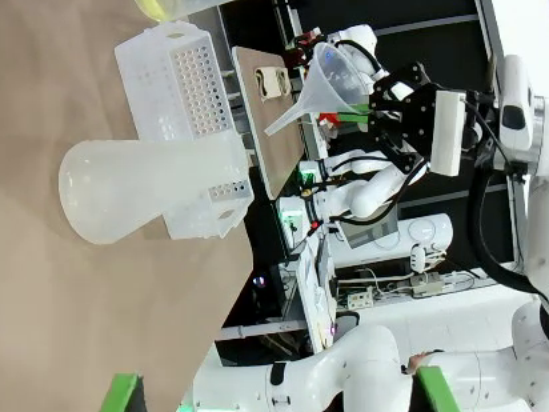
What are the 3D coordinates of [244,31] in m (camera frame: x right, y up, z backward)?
(-0.282, 1.645, -4.340)

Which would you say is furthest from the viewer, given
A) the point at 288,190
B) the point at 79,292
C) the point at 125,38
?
the point at 288,190

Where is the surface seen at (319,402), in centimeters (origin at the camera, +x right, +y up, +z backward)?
(8.1, -35.3, -82.0)

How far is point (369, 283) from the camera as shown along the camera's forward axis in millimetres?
4910

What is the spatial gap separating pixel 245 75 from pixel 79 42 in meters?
1.389

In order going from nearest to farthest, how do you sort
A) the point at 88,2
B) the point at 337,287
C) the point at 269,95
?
the point at 88,2 < the point at 269,95 < the point at 337,287

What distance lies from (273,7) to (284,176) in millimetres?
2618

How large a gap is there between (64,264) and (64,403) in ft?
0.403

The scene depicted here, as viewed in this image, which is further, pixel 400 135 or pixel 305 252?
pixel 305 252

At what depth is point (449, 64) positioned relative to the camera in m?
4.113

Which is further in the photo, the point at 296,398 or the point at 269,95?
the point at 269,95

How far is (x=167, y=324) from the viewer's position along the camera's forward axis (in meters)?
0.571

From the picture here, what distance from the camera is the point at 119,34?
596mm

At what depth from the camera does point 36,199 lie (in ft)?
1.255

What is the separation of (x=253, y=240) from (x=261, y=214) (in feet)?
0.441

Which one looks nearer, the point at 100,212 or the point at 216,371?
the point at 100,212

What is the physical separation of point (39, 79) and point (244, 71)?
147.2 centimetres

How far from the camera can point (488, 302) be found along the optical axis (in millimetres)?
4283

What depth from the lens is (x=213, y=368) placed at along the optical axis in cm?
91.5

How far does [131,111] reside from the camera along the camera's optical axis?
1.942 feet

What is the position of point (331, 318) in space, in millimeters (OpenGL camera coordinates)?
(299, -588, -2484)

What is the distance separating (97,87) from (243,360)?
7.112ft

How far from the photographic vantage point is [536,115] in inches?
16.87
